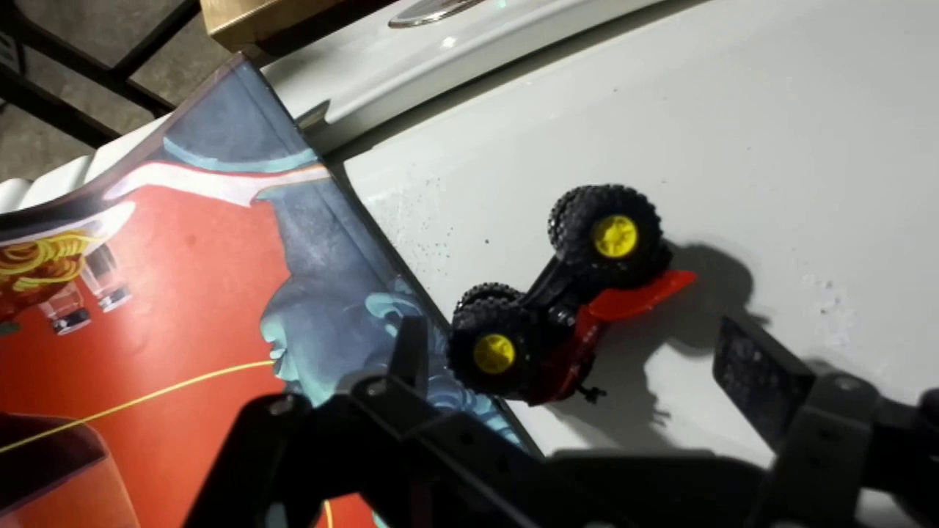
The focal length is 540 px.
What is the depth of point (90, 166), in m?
0.370
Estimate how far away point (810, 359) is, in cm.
19.2
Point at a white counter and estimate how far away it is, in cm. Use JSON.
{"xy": [806, 169], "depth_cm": 20.0}
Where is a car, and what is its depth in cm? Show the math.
Location: (564, 312)
Edges: (485, 393), (659, 217)
Size in the image = sqrt((659 - 485)^2 + (393 - 217)^2) = 247 px
True size: about 7.6 cm
Distance from the camera = focal length * true size / size in the image = 540 * 7.6 / 247 = 16.6 cm
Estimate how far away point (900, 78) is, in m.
0.196
